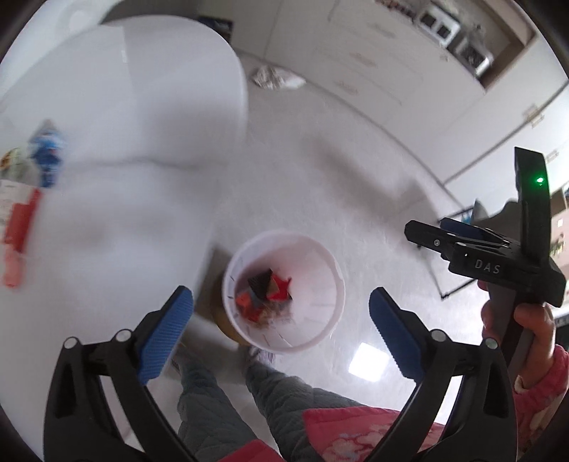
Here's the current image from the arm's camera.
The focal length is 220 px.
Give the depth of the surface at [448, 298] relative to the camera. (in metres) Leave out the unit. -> 1.24
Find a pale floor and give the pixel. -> [356, 199]
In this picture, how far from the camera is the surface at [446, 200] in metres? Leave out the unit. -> 1.58
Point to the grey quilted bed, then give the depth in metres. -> Grey quilted bed not found.
